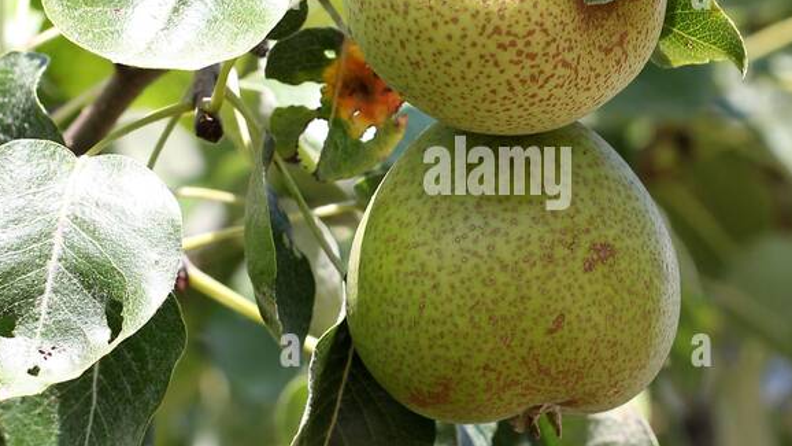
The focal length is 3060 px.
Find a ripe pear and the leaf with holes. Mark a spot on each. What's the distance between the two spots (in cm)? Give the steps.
Ripe pear: pixel (510, 277), depth ≈ 62.0 cm
Leaf with holes: pixel (51, 261), depth ≈ 61.7 cm
Offset in the image plane ≈ 9.3 cm
Depth offset = 62.0 - 61.7 = 0.3 cm
Straight-line distance = √(offset in the image plane² + depth offset²) = √(9.3² + 0.3²) = 9.3 cm
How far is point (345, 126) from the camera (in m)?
0.673
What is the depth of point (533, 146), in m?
0.638
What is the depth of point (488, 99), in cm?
60.9
